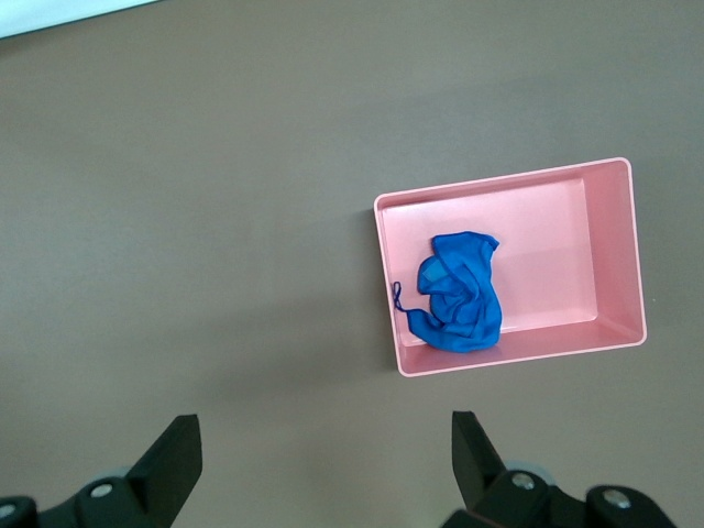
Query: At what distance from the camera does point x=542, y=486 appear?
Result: Point x=542, y=486 lies at roughly 10.3 centimetres from the camera.
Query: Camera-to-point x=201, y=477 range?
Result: The distance from the camera to point x=201, y=477 is 70.3 centimetres.
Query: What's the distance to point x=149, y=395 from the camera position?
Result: The distance from the camera to point x=149, y=395 is 69.3 centimetres.
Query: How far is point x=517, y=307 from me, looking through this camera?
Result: The scene depth at point x=517, y=307 is 64.9 centimetres.
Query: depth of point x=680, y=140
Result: Point x=680, y=140 has a depth from the camera of 61.0 centimetres.
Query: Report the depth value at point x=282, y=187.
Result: From the lens, point x=282, y=187 is about 64.7 centimetres away.
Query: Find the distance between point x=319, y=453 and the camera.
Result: The distance between the lens and point x=319, y=453 is 68.8 centimetres.
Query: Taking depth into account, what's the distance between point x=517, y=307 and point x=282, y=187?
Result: The real-world distance between point x=517, y=307 and point x=282, y=187 is approximately 40.3 centimetres.
